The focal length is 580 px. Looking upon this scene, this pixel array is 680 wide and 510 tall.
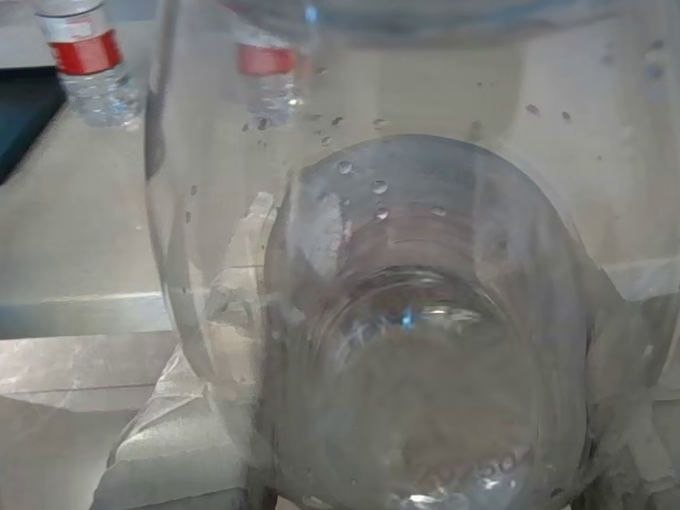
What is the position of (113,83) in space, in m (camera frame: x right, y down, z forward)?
(-0.226, -0.172, 0.594)

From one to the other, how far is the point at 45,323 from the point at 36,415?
1.098 metres

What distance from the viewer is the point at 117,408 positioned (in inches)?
53.59

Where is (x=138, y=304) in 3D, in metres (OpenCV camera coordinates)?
(-0.143, 0.036, 0.419)

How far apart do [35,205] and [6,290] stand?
0.365ft

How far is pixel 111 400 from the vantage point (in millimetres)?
1376

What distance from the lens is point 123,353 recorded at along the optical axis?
58.38 inches

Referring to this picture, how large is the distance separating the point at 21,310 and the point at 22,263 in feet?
0.155

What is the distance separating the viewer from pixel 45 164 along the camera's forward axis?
22.30 inches

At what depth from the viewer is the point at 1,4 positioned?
12.602 feet

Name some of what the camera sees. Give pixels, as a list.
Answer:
- bottle (424,243)

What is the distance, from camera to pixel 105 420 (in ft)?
4.389

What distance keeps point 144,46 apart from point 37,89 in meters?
0.155

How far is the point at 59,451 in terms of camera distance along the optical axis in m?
1.284

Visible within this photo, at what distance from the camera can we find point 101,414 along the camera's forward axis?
4.433 ft
